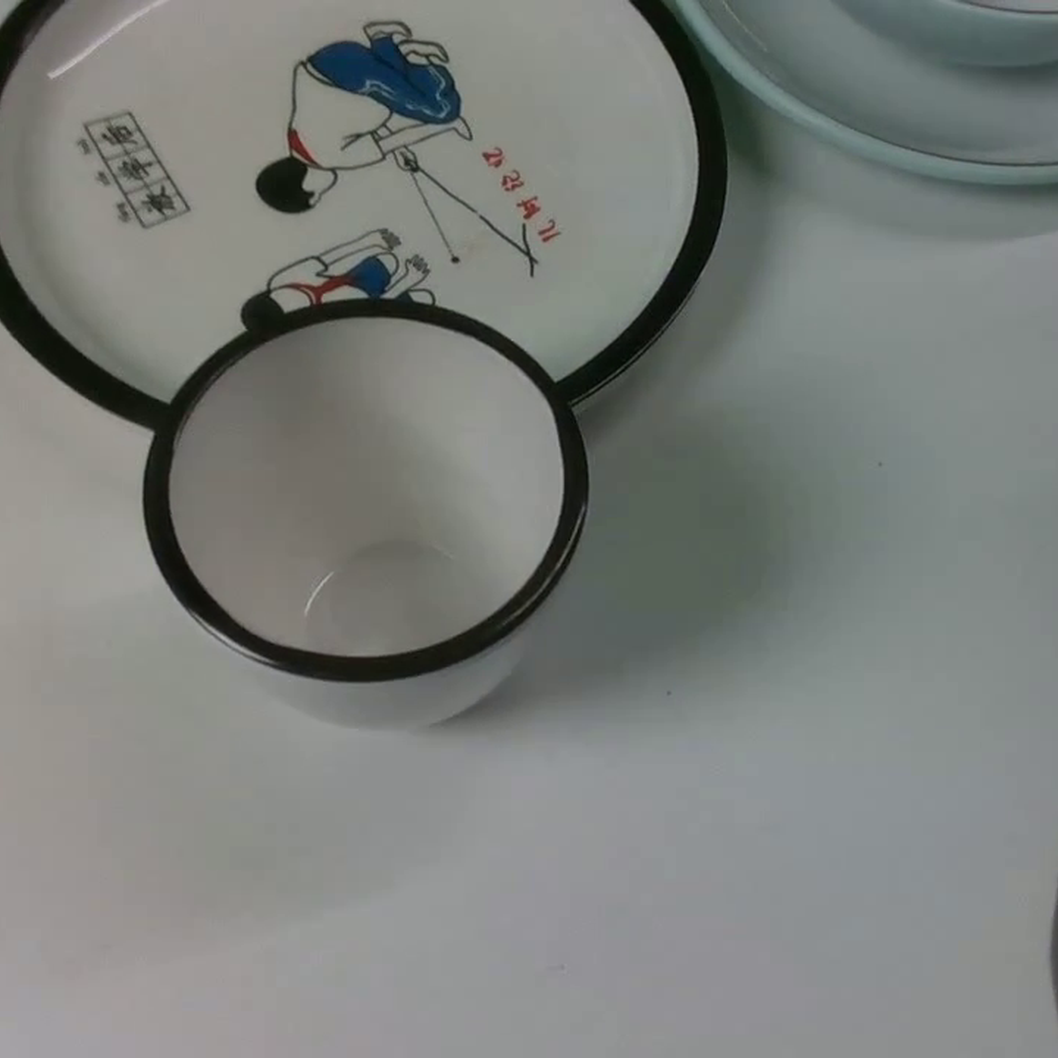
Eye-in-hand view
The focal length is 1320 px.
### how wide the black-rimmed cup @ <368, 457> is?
75 millimeters

